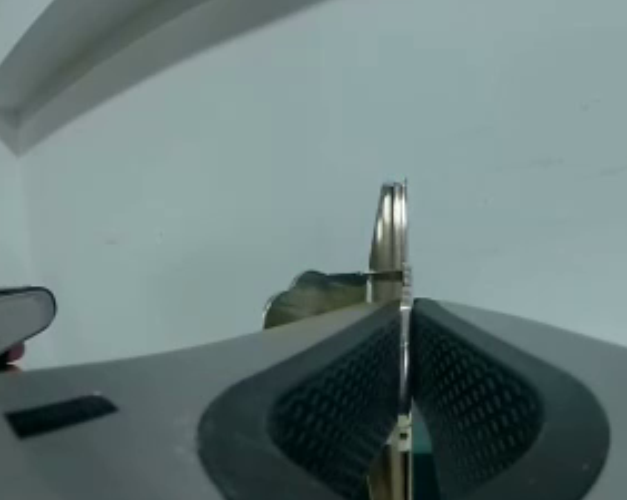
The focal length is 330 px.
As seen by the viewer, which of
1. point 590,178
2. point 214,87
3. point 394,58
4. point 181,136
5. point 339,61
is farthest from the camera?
point 181,136

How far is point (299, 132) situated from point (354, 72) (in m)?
0.11

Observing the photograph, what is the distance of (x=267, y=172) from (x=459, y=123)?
27.5 centimetres

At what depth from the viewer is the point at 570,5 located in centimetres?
23.8

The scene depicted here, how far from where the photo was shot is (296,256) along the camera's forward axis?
489mm

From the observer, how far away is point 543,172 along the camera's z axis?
12.23 inches

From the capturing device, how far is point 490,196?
34.7cm

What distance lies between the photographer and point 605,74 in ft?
0.80

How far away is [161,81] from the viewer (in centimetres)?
56.5

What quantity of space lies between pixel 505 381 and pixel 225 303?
21.26 inches

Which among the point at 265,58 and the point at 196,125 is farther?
the point at 196,125

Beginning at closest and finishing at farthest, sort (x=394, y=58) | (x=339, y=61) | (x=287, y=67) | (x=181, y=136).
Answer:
(x=394, y=58), (x=339, y=61), (x=287, y=67), (x=181, y=136)

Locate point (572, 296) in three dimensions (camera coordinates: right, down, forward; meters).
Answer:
(0.291, 0.076, 0.330)

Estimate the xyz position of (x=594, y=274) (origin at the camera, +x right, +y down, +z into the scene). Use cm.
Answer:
(31.4, 5.2, 31.1)

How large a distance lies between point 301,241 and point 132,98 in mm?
458

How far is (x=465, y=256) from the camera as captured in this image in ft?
1.24

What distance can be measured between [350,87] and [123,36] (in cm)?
56.0

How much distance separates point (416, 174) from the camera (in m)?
0.38

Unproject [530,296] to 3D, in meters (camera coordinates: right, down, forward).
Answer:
(0.246, 0.070, 0.354)

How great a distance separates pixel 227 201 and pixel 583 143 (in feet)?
1.63

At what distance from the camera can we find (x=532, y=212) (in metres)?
0.33

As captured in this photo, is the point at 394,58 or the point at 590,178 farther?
the point at 394,58
